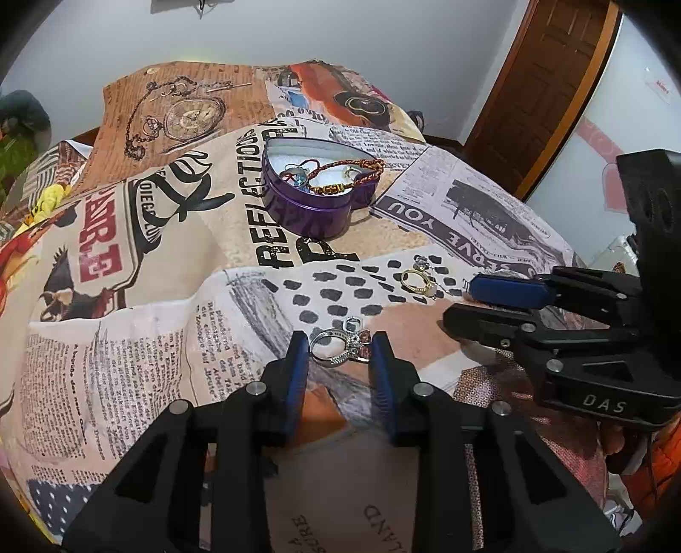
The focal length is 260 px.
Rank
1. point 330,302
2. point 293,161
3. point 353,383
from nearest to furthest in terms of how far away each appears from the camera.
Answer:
point 353,383
point 330,302
point 293,161

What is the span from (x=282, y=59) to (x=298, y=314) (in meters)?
1.442

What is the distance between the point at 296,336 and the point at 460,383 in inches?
3.22

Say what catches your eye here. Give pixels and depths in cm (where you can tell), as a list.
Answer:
- open purple heart-shaped tin (307, 213): 16.3 cm
- wooden door (553, 85)
- pink stone (341, 349): 12.1 cm
- gold ring (419, 281)
- braided bracelet (349, 175)

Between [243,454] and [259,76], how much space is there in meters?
0.809

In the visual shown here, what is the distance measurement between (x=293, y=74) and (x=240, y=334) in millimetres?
763

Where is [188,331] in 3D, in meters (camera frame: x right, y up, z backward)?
(-0.075, -0.028, -0.111)

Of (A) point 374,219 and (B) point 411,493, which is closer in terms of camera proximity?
(B) point 411,493

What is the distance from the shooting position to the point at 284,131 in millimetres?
251

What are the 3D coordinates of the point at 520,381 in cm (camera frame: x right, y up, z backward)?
(9.7, -5.9, -10.9)

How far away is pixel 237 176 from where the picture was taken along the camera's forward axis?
0.201 m

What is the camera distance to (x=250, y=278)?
13.6 cm

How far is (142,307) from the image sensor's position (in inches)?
4.78

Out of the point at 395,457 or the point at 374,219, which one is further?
the point at 374,219

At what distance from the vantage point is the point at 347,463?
0.081 m

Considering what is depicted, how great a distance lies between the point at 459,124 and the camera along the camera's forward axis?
5.836 feet

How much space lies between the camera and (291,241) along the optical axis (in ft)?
0.552

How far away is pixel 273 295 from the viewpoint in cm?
13.4
